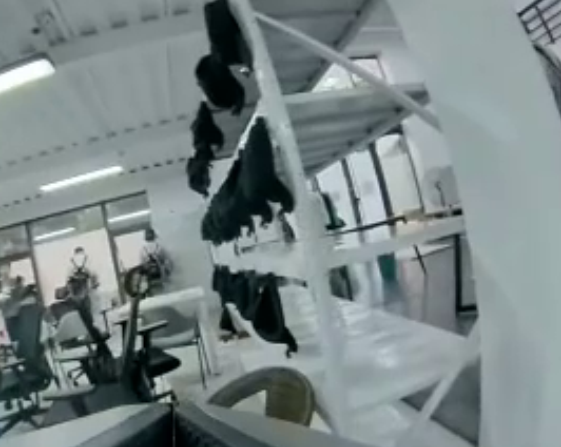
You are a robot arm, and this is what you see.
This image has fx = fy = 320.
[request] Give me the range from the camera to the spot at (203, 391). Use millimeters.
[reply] Estimated at 2302 millimeters.
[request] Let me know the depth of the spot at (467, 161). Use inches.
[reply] Looks like 33.6 inches.
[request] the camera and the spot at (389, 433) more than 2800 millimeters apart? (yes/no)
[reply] no
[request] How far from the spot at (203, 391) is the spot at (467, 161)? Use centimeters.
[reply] Roughly 234.4 centimeters.
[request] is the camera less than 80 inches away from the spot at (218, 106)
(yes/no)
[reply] yes
